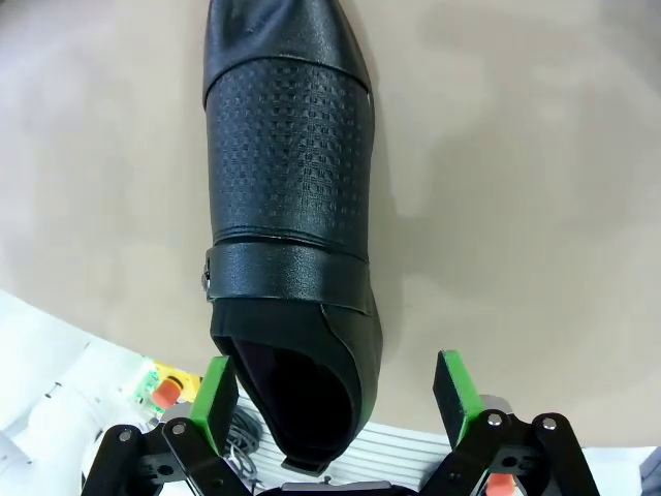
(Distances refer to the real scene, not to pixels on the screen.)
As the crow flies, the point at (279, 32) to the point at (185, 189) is 0.135 meters.
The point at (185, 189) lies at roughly 0.236 meters from the camera.
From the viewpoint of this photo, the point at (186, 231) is 0.254 meters away.
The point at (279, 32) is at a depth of 0.135 meters.
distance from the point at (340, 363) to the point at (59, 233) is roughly 0.326 meters
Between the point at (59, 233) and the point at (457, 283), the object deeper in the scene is the point at (59, 233).
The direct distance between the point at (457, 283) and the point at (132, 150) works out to 0.234 meters.
